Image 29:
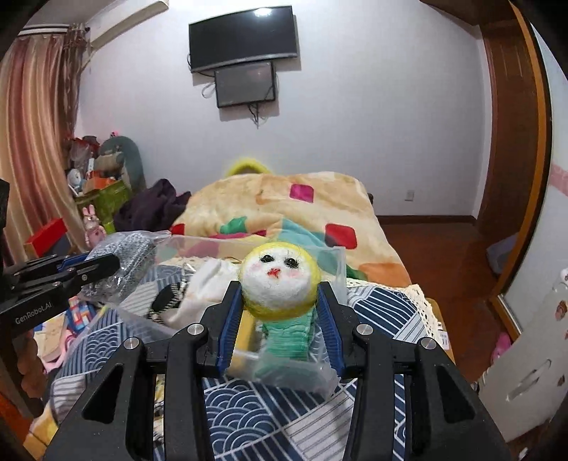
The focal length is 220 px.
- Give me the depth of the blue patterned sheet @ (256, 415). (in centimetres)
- The blue patterned sheet @ (256, 415) has a depth from the camera of 16 cm.
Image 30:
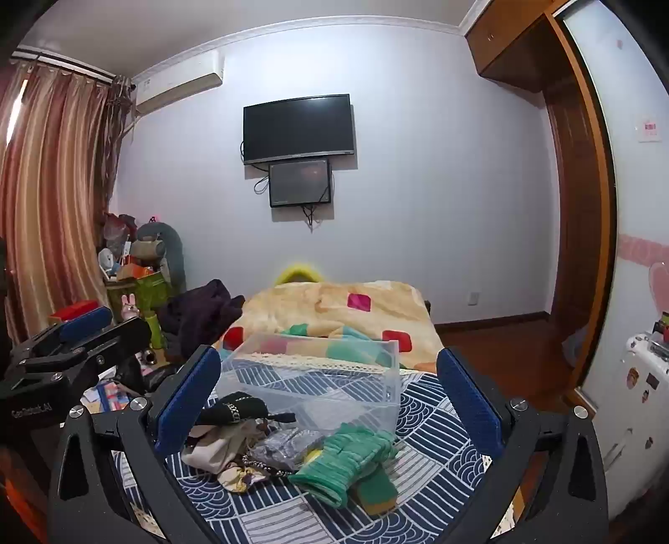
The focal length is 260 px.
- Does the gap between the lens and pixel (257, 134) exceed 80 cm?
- Yes.
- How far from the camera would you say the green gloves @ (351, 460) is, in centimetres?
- The scene depth at the green gloves @ (351, 460) is 20 cm.
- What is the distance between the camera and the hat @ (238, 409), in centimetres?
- The distance between the lens and the hat @ (238, 409) is 25 cm.
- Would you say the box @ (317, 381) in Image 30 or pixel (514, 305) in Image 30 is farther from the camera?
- Out of the box @ (317, 381) in Image 30 and pixel (514, 305) in Image 30, the one further from the camera is pixel (514, 305) in Image 30.
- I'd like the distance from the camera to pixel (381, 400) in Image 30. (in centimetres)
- Pixel (381, 400) in Image 30 lies at roughly 36 cm from the camera.
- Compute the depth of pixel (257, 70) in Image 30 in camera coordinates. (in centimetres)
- The distance between the lens and pixel (257, 70) in Image 30 is 141 cm.
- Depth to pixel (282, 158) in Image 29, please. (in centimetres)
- The z-distance from the camera to pixel (282, 158) in Image 29 is 148 cm.
